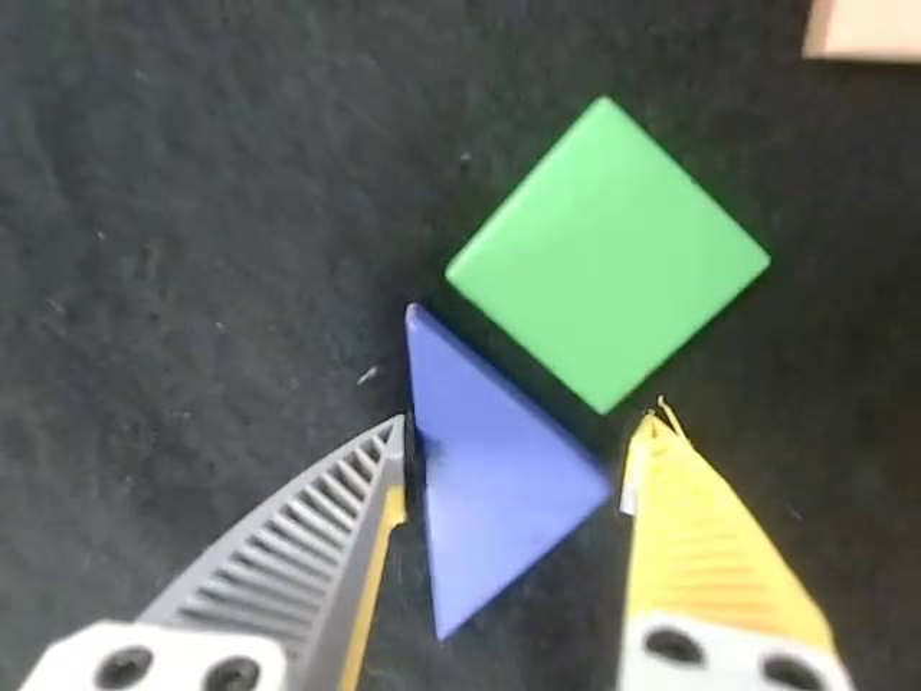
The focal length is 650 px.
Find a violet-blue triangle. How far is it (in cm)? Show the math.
Location: (488, 477)
Opposite edges: (427, 471), (587, 455)
Apparent span = √((587 - 427)² + (471 - 455)²) = 161 px
Physical span ≈ 2.7 cm
Depth = focal length · physical span / apparent span = 650 · 2.7 / 161 = 10.9 cm
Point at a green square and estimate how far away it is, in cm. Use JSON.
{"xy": [608, 252], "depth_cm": 9.7}
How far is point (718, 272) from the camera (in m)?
0.097
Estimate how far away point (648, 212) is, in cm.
9.4
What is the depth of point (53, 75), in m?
0.102
